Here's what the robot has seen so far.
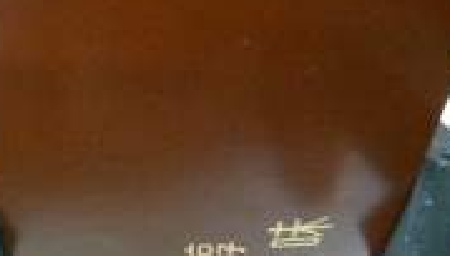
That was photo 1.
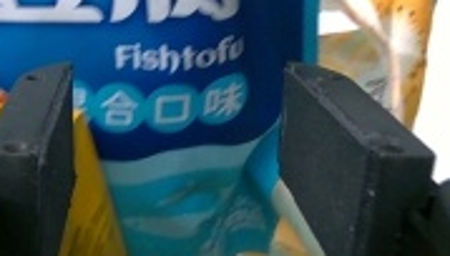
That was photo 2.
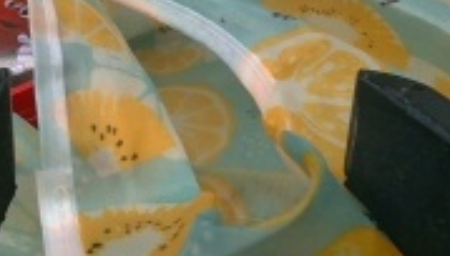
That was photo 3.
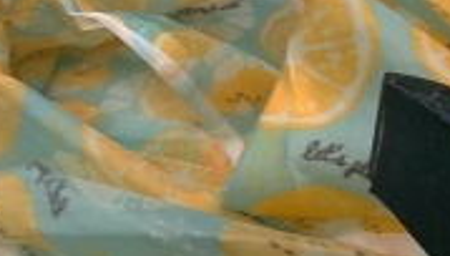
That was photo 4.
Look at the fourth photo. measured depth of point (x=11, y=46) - 22.0 cm
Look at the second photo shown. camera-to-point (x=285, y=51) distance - 15.3 cm
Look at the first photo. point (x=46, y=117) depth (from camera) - 6.2 cm
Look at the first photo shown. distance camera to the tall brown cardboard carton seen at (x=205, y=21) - 5.6 cm
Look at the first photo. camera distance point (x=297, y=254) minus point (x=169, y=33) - 3.1 cm
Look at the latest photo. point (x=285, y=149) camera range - 14.6 cm
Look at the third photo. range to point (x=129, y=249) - 9.1 cm
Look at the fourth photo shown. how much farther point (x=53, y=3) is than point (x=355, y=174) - 6.6 cm
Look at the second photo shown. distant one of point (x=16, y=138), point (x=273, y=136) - Point (x=273, y=136)
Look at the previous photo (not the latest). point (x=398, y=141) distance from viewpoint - 8.8 cm
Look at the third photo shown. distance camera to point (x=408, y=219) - 8.7 cm
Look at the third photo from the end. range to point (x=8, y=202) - 7.2 cm
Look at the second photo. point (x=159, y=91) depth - 15.0 cm
